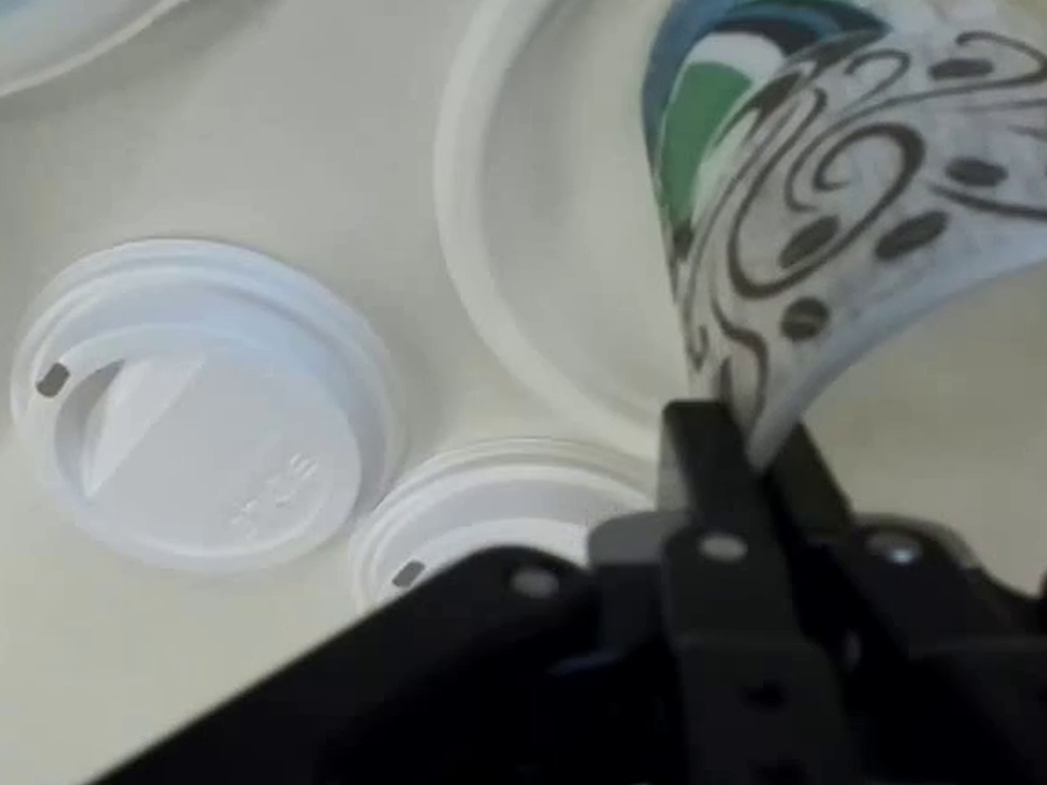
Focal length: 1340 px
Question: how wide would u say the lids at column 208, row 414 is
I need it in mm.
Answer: 84 millimeters

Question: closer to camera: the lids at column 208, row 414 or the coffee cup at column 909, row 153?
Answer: the coffee cup

